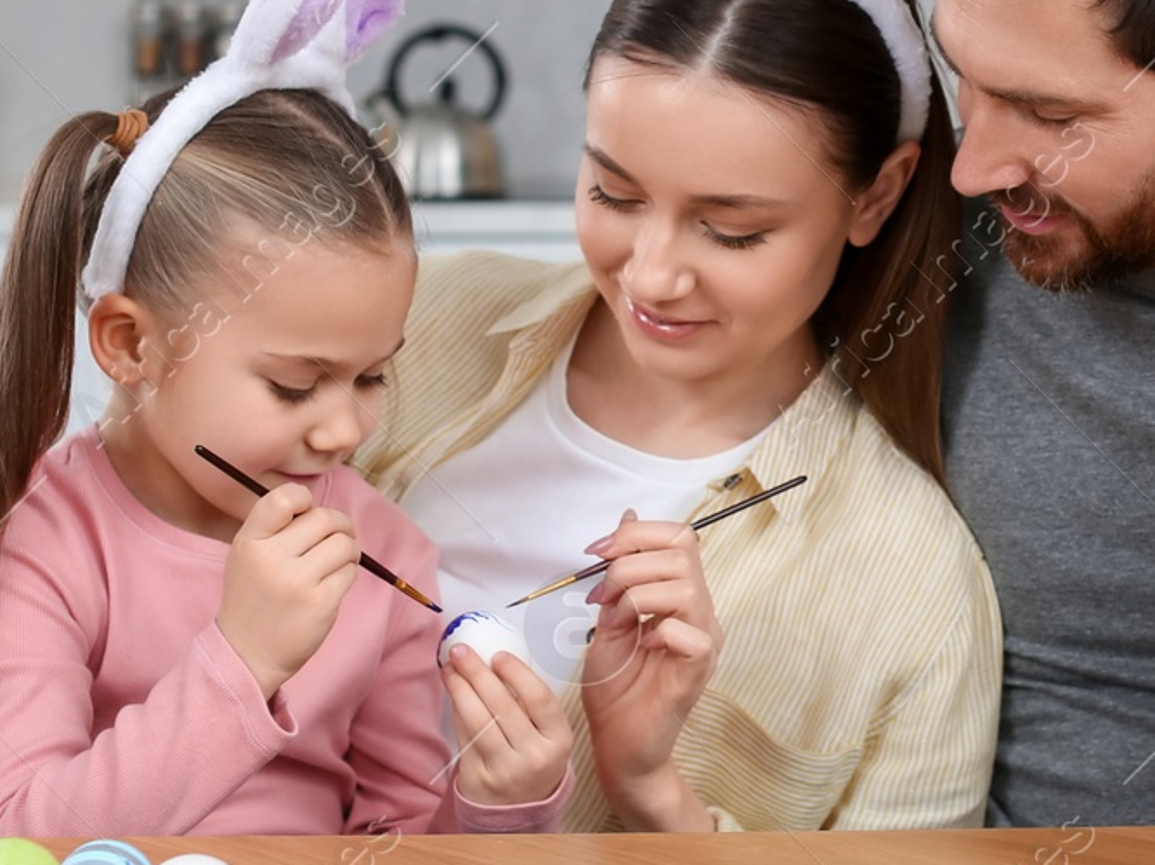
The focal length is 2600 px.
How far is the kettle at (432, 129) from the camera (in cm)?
355.7
